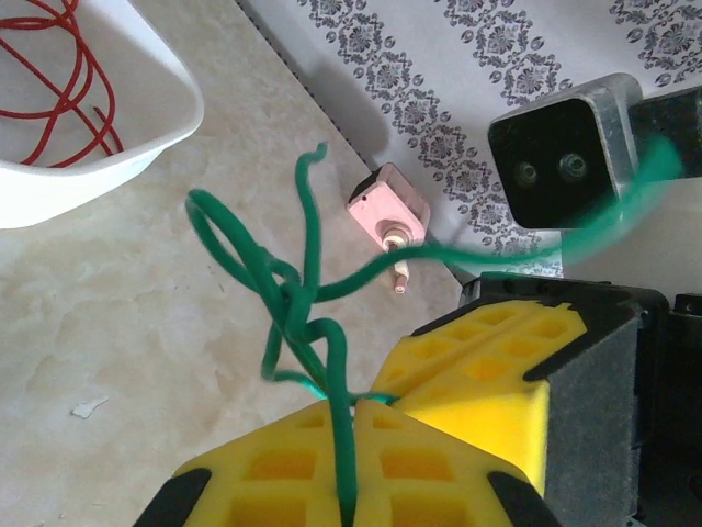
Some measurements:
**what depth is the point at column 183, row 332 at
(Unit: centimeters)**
25.8cm

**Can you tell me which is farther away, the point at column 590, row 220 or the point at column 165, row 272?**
the point at column 165, row 272

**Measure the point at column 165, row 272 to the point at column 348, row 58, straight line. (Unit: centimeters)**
43.7cm

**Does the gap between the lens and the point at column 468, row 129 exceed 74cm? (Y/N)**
N

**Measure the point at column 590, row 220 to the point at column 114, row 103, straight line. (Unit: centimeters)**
26.9cm

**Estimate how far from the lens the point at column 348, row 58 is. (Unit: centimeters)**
58.0cm

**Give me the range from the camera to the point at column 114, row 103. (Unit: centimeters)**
26.4cm

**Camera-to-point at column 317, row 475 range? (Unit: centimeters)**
6.4cm

